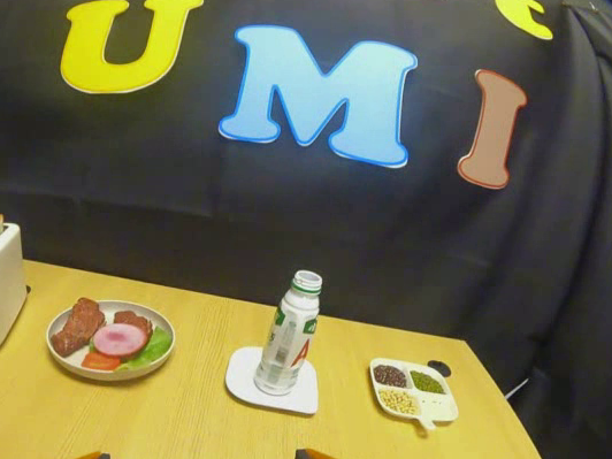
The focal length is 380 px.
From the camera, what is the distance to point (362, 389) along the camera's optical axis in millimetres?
498

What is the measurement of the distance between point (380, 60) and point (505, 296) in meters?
0.584

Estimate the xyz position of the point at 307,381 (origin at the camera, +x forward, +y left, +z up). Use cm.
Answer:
(47.5, -1.0, -23.3)

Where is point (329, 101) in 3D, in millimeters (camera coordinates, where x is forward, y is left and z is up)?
(620, -52, 253)

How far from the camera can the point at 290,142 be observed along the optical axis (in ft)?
2.072

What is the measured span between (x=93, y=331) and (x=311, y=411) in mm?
312

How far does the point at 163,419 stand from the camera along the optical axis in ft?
1.105

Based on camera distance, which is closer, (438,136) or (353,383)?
(353,383)

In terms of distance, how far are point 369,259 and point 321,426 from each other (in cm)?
37.1

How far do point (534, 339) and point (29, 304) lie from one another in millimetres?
1076

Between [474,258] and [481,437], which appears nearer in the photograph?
[481,437]

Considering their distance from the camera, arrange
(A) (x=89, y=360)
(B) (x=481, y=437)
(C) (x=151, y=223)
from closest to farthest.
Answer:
(A) (x=89, y=360), (B) (x=481, y=437), (C) (x=151, y=223)

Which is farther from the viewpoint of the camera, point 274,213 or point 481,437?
point 274,213

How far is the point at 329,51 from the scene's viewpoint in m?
0.601

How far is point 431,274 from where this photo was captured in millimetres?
713

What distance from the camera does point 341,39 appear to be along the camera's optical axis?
0.598 metres

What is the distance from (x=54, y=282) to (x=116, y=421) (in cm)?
39.7

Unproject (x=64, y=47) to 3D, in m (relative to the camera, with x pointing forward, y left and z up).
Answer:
(0.536, 0.404, 0.436)

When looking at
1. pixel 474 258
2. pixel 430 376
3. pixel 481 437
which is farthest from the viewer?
pixel 474 258

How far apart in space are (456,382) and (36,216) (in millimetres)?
868

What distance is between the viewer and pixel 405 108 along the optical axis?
2.091 ft

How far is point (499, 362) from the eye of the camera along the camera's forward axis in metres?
0.777

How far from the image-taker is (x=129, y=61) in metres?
0.563
